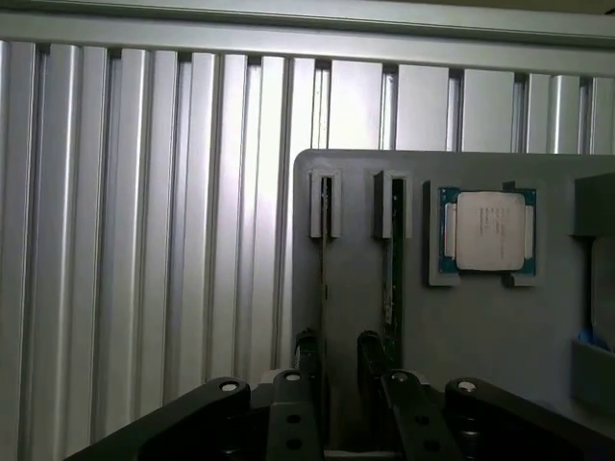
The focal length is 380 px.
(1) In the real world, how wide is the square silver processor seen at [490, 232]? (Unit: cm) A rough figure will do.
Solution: 4
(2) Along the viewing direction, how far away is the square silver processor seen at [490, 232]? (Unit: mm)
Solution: 200
